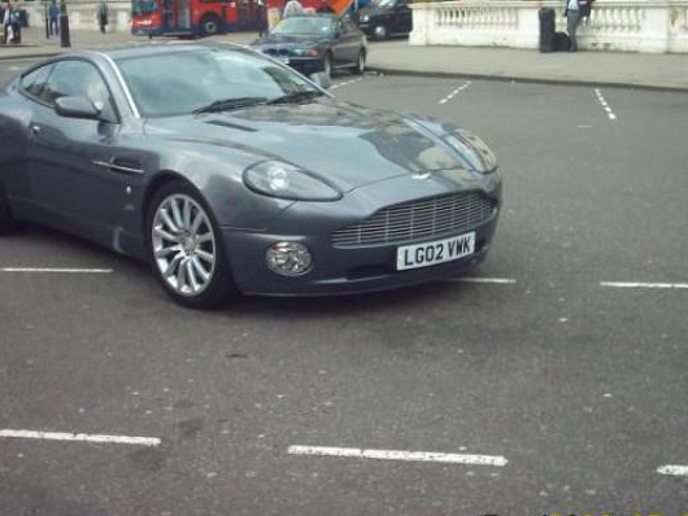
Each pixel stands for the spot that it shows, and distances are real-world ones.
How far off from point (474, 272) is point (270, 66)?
2071 mm

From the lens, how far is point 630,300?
641cm

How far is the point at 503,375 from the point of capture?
5.19m

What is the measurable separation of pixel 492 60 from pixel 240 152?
21.9 m

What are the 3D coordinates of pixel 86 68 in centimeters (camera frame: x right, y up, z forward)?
(-167, 123, 764)

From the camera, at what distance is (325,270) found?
19.6ft

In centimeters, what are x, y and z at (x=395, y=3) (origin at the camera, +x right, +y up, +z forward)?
(184, 914, 4252)

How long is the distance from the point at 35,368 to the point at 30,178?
104 inches

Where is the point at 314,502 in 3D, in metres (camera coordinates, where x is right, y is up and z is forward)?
(-0.10, -0.81, 3.94)

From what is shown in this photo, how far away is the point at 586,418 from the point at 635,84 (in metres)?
16.9

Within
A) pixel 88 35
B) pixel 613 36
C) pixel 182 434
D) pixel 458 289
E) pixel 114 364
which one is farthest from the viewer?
pixel 88 35

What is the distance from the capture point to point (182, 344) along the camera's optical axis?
5772mm

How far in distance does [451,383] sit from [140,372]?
1.40 m

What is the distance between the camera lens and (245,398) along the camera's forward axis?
4984 mm

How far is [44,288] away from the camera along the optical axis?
22.9 ft

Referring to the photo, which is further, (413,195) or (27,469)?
(413,195)

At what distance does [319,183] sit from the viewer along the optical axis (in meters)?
6.04

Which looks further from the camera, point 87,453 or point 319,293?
point 319,293

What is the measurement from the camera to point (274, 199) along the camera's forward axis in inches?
235

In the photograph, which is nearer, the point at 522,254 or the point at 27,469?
the point at 27,469

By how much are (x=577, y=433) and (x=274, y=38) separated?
71.6 feet

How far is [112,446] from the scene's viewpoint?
14.7ft

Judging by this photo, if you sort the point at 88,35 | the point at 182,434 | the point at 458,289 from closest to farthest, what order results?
the point at 182,434 → the point at 458,289 → the point at 88,35
